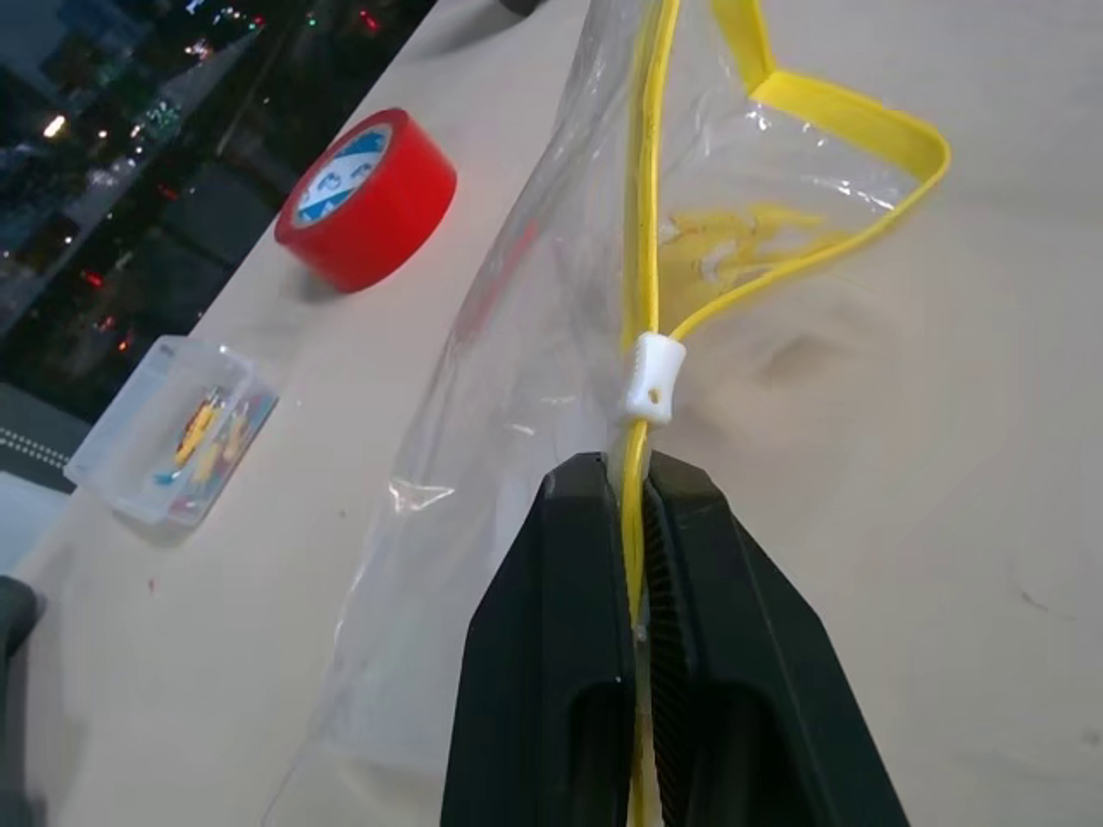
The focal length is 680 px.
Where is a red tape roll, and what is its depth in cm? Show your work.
Position in the image: (369, 202)
Opposite edges: (308, 263), (430, 141)
Size in the image = sqrt((430 - 308)^2 + (263 - 141)^2) = 173 px
True size ≈ 10.0 cm
Distance = focal length * true size / size in the image = 680 * 10.0 / 173 = 39.3 cm
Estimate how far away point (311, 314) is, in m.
0.428
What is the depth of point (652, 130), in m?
0.100
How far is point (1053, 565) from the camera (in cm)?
13.2
